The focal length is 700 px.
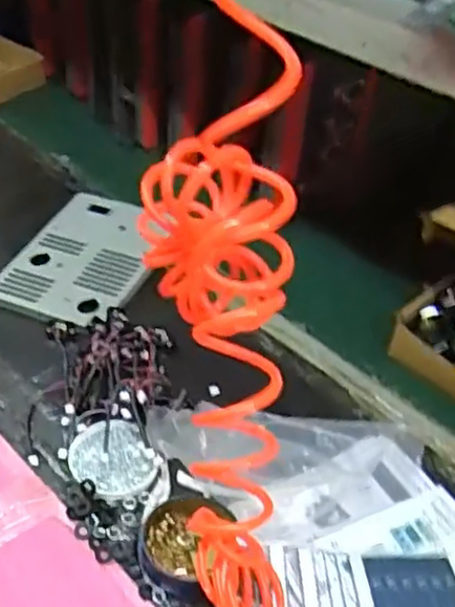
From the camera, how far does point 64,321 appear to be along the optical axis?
926mm

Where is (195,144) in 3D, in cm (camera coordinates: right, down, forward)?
(-2.8, -11.8, 57.5)

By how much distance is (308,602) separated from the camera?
0.64 metres

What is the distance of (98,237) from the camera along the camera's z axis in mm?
1074

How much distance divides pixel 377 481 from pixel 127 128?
805 mm

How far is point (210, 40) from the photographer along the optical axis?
108.7 centimetres

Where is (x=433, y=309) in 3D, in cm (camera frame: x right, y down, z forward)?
(24.7, 1.6, 90.7)

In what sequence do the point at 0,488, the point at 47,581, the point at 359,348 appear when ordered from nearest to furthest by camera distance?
1. the point at 47,581
2. the point at 0,488
3. the point at 359,348

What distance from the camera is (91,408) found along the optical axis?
79.7 cm

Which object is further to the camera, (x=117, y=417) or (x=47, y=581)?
(x=117, y=417)

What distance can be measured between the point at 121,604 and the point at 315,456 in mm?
257

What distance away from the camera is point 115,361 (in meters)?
0.85

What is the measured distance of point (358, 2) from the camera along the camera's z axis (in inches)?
28.01

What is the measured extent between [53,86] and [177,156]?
106.0cm

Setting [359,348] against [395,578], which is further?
[359,348]

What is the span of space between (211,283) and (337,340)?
0.45m

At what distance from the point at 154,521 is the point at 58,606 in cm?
12.8

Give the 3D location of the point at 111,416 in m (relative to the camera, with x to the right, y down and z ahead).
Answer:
(-0.133, 0.131, 0.783)

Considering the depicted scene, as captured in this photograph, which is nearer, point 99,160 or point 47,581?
point 47,581

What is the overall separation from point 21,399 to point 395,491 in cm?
44.7

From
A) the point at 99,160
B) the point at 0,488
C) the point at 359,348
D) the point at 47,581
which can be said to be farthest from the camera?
the point at 99,160

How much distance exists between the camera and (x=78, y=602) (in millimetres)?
620

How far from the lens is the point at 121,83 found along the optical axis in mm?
1268
